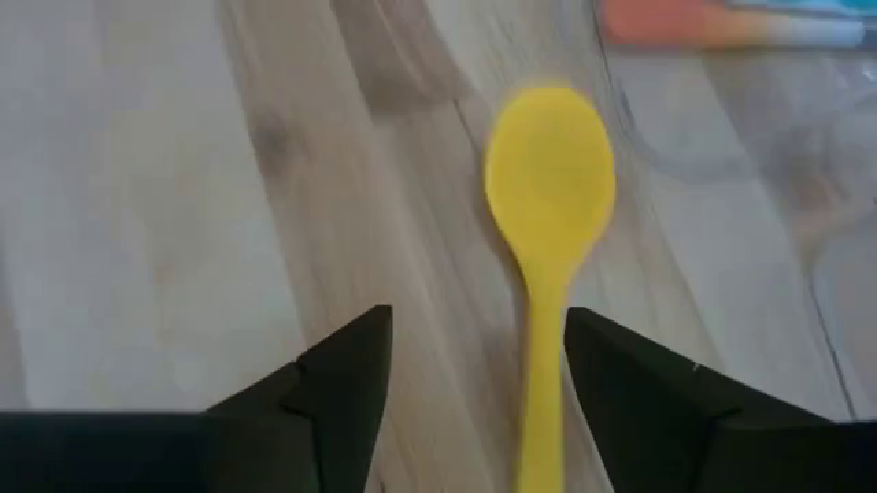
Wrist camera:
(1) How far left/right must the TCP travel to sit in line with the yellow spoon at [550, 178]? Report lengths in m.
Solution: Right 0.025 m
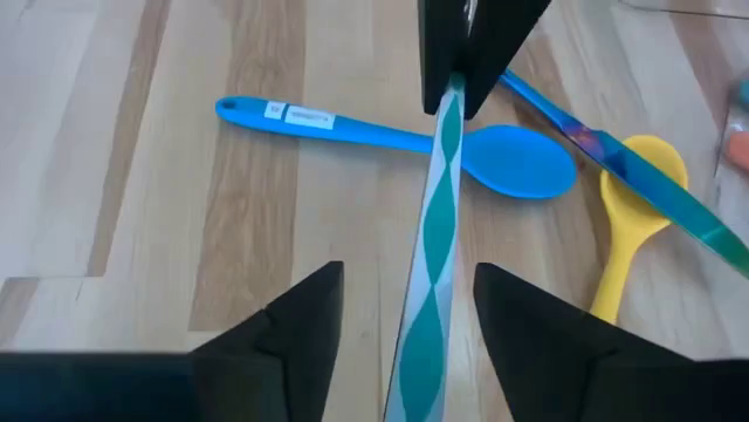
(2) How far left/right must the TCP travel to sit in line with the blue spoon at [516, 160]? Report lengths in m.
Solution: Right 0.067 m
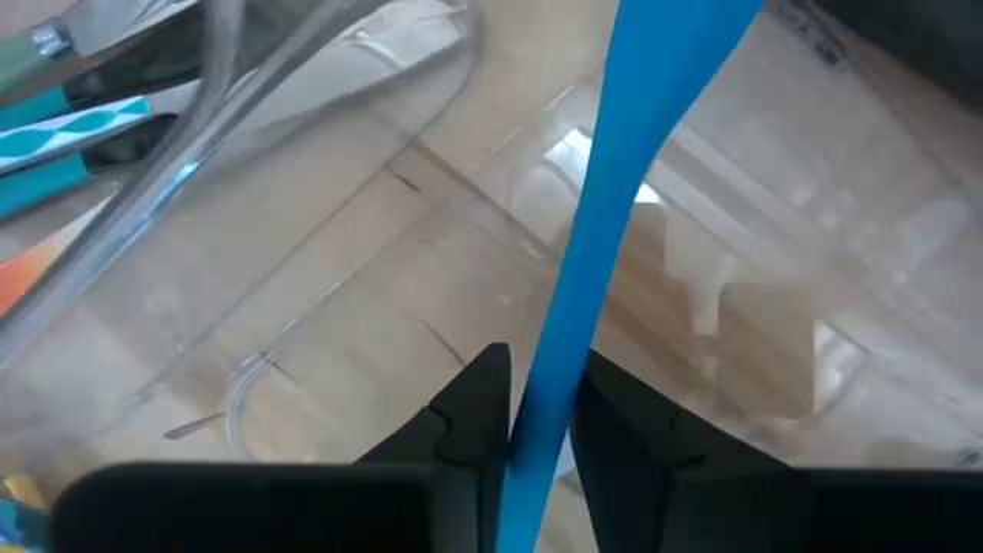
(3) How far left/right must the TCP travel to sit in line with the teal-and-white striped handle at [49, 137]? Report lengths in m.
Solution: Left 0.166 m
